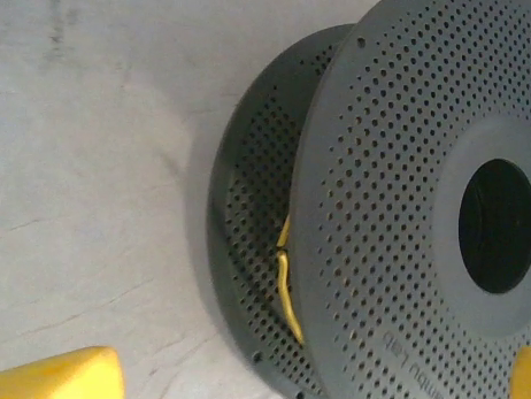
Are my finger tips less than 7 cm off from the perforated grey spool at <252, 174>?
No.

